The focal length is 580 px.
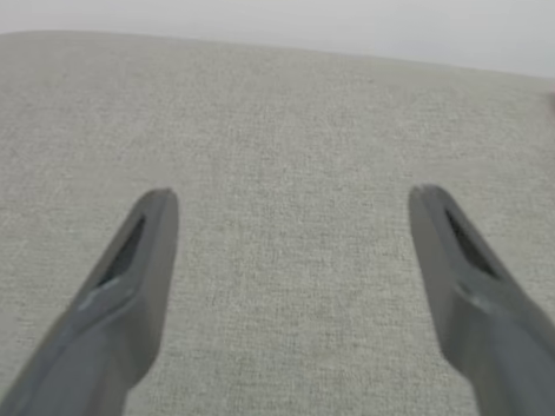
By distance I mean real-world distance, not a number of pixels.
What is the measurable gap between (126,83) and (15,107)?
2.93 inches

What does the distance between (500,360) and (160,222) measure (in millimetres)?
54

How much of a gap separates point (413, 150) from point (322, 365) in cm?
16.1

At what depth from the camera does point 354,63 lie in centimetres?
45.8

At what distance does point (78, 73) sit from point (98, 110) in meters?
0.063

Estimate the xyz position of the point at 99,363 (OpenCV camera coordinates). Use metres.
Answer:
(-0.022, 0.019, 0.074)

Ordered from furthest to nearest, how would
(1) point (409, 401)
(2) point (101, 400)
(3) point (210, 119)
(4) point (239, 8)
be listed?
(4) point (239, 8) → (3) point (210, 119) → (1) point (409, 401) → (2) point (101, 400)

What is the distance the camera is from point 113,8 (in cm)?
61.1

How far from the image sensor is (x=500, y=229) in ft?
0.993

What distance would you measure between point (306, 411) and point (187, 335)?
57mm

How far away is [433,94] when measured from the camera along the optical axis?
0.416 metres

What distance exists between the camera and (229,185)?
320 mm

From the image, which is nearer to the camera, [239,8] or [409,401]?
[409,401]

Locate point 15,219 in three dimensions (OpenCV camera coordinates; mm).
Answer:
(-131, 5, 297)

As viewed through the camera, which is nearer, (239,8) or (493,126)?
(493,126)

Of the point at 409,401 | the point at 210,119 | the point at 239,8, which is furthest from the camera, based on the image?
the point at 239,8

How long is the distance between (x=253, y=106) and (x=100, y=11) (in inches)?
12.73

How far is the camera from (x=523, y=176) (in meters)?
0.337

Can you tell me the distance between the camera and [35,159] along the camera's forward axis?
0.335 metres

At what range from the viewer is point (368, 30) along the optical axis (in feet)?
1.999

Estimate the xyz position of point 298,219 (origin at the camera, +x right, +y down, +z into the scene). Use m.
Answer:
(0.010, 0.006, 0.301)

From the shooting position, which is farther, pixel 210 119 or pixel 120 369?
pixel 210 119

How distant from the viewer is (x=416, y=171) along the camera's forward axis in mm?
335
